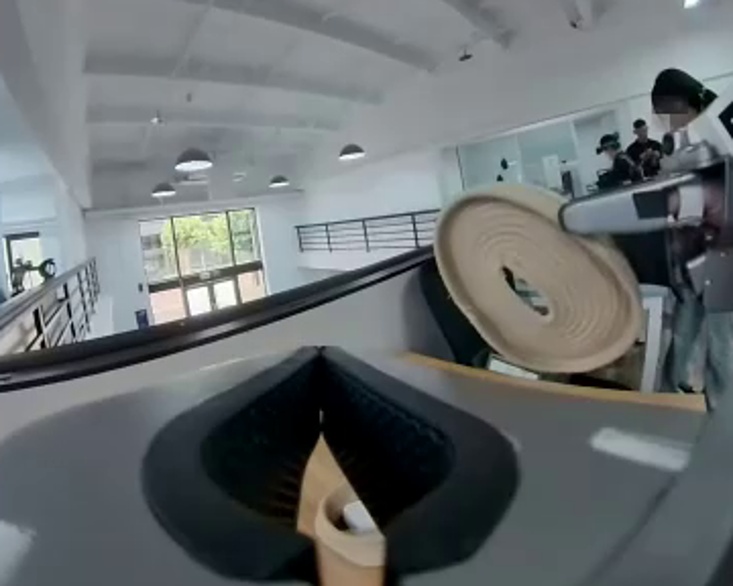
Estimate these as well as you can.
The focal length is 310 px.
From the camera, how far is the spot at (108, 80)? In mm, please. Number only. 2685
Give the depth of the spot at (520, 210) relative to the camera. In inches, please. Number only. 9.3
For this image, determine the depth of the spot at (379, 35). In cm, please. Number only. 350.9
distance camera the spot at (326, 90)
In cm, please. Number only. 477.0
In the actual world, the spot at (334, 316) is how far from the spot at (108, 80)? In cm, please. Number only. 488.8
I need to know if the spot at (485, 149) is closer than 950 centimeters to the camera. yes
